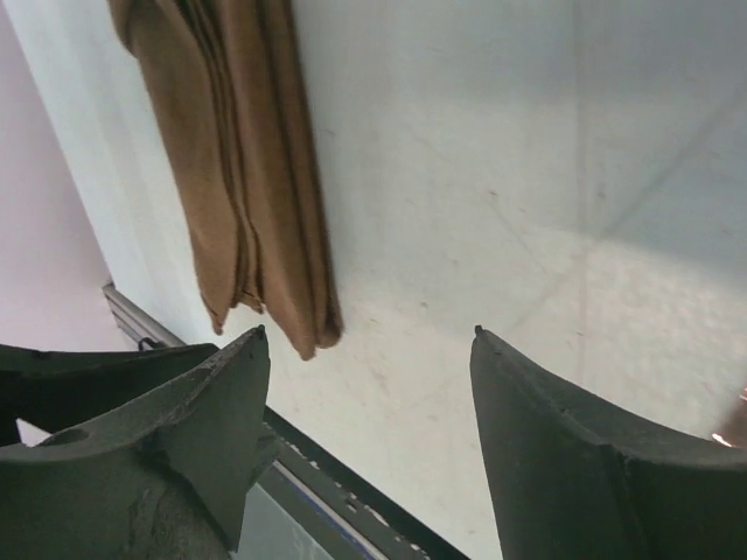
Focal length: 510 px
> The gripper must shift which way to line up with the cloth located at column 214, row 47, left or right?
left
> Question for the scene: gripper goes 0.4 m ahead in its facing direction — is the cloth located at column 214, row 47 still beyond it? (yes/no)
no
